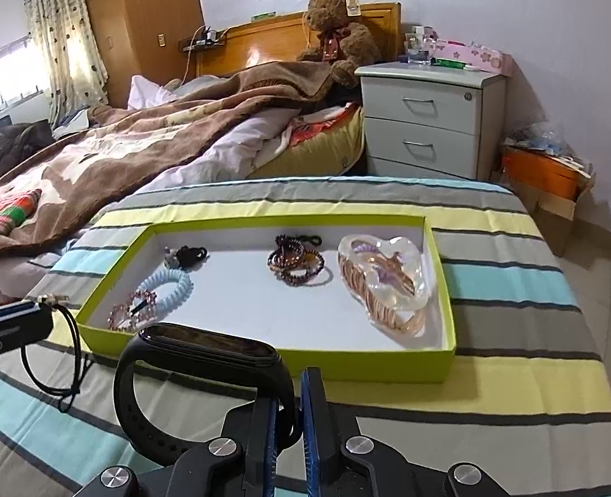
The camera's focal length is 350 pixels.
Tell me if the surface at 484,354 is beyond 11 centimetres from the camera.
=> Yes
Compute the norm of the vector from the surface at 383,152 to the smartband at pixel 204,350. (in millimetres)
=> 1095
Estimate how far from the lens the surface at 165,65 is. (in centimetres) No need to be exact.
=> 190
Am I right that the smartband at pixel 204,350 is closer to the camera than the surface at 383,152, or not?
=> Yes
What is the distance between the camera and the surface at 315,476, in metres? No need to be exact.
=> 0.07
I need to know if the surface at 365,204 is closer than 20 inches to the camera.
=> Yes
